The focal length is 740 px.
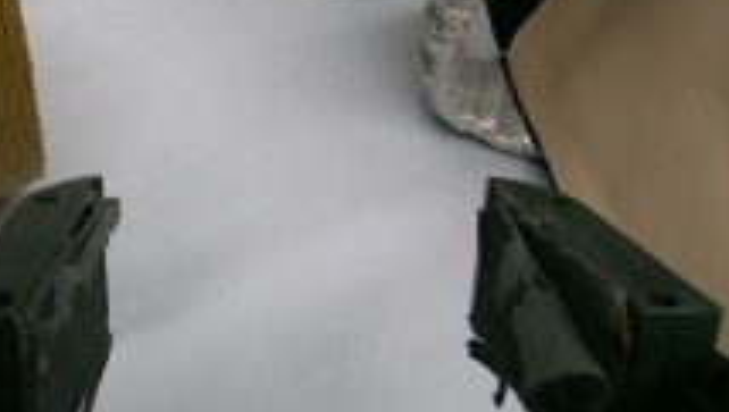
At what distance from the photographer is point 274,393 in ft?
0.495

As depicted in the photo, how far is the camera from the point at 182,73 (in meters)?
0.205

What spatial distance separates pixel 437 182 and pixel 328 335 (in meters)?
0.059

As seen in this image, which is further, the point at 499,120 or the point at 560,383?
the point at 499,120

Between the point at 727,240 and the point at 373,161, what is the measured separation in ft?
0.268

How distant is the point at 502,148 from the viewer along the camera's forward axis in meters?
0.213

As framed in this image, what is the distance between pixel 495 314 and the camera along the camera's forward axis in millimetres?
103

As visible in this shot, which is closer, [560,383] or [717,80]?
[560,383]

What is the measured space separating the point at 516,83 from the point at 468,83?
13 mm

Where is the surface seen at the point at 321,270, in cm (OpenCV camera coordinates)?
(-1.0, 1.5, 17.4)

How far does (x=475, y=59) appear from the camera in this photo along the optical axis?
223 mm

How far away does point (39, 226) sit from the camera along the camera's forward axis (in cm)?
8.0

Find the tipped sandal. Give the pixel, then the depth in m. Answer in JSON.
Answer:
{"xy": [672, 76], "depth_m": 0.176}

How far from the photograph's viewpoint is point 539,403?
86 mm

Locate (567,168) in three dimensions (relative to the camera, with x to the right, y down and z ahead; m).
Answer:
(0.050, -0.010, 0.198)

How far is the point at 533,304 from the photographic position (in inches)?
3.62

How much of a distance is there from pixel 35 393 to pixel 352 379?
9.8 centimetres

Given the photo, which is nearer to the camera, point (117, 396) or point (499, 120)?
point (117, 396)
